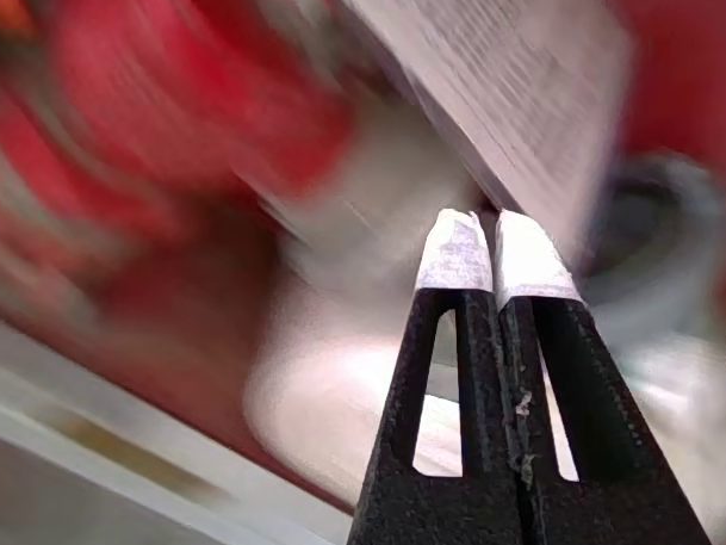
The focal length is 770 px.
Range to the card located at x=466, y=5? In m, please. Its depth is about 0.212 m.
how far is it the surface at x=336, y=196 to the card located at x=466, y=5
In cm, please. Straight line: 11.4 cm.
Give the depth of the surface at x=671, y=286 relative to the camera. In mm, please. 316 mm or so.
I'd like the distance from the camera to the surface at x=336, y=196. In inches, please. 12.2 in from the camera.
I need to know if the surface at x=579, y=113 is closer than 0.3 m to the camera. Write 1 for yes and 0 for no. 1
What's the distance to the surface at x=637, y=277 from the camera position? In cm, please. It's roughly 32.8 cm from the lens.
